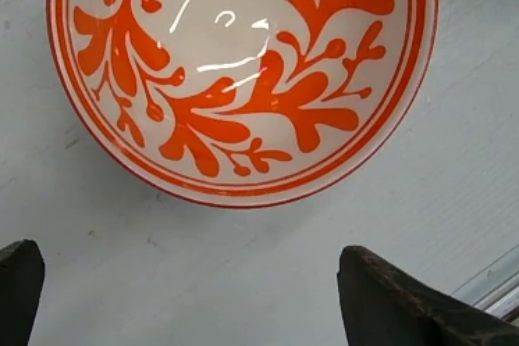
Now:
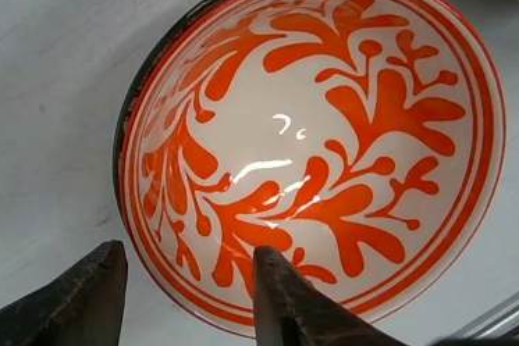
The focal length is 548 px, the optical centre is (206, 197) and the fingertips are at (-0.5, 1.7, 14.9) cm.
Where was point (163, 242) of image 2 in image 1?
[105, 104]
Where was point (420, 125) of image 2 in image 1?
out of view
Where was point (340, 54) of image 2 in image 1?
out of view
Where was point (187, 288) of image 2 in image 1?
[132, 153]
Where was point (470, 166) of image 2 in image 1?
[410, 16]
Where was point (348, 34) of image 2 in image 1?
out of view
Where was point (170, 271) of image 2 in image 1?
[114, 135]
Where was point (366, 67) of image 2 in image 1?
out of view
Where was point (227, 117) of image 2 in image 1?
[175, 10]
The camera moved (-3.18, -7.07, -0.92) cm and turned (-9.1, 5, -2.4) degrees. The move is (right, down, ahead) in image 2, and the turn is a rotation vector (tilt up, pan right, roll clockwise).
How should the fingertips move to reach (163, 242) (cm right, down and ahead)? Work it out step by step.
Same point in image 1: (105, 104)
Lens distortion: small
Corrected for the turn = (105, 104) rotated by (9.1, -5, 2.4) degrees = (55, 3)
Disparity in y = 3 - 242 = -239 px
Pixels from centre = 3 - 197 = -194 px
Depth = (focal length · move down - pixels from centre · move ahead) / disparity = (548 · (-7.07) - (-194) · (-0.92)) / (-239) = (-3874.36 - 178.48) / (-239) = -4052.84 / (-239) = 17.0 cm
Right of the camera = (x - centre x) · depth / focal length = (163 - 206) · 17.0 / 548 = -1.3 cm
Down from the camera = (y - centre y) · depth / focal length = (242 - 197) · 17.0 / 548 = 1.4 cm
Offset = (right, down, depth) - fingertips = (-1.3, 1.4, 17.0) - (-0.5, 1.7, 14.9) = (-0.8, -0.3, 2.1) cm
Between the fingers? maybe
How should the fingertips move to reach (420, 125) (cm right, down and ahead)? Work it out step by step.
Same point in image 1: out of view, so can't triangulate
Estimated depth ≈ 18.3 cm
Right of the camera = (x - centre x) · depth / focal length = (420 - 206) · 18.3 / 548 = 7.1 cm
Down from the camera = (y - centre y) · depth / focal length = (125 - 197) · 18.3 / 548 = -2.4 cm
Offset = (right, down, depth) - fingertips = (7.1, -2.4, 18.3) - (-0.5, 1.7, 14.9) = (7.6, -4.1, 3.4) cm
Between the fingers? no
